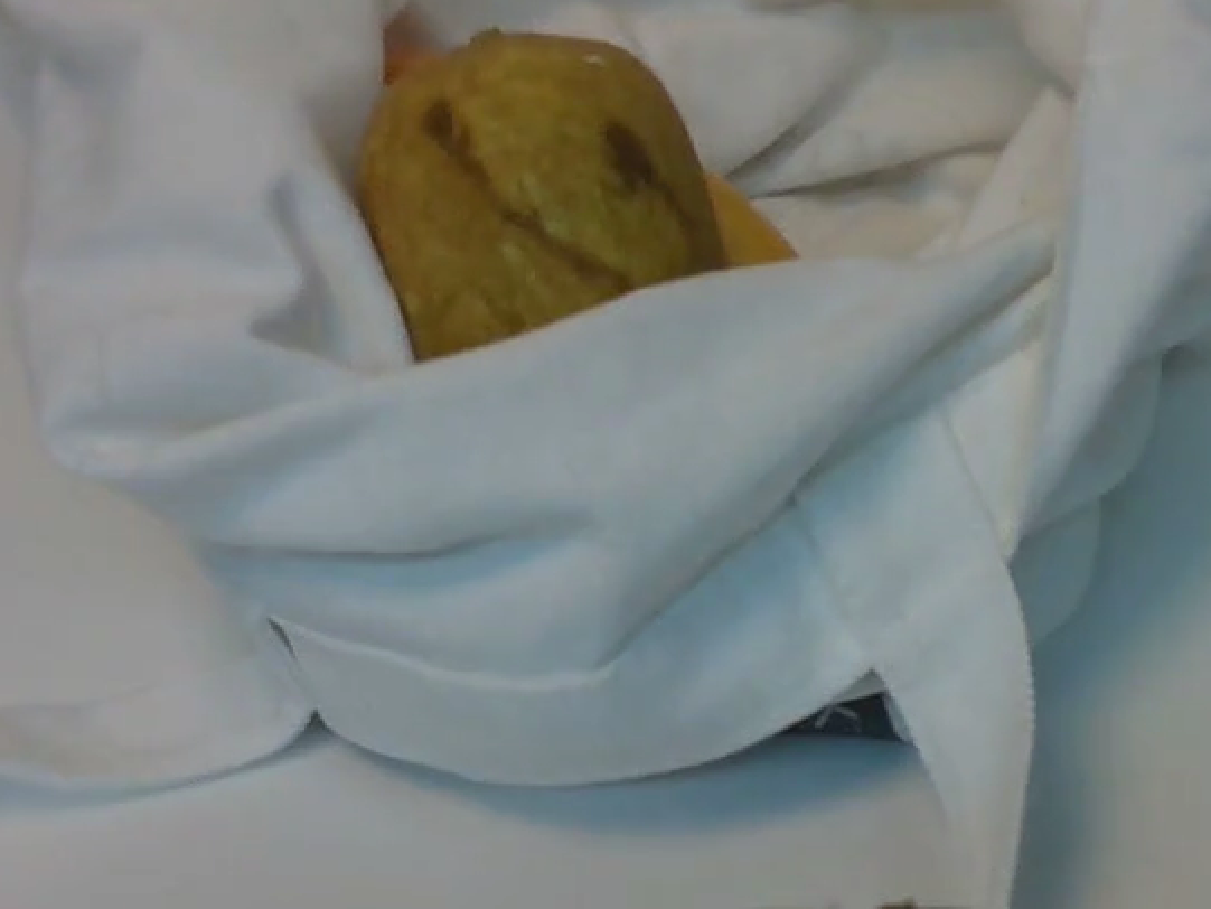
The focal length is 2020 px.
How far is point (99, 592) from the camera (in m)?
0.34
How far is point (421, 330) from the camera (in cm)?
28.5
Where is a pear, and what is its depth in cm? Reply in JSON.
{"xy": [531, 186], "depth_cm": 27.8}
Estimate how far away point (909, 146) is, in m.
0.41
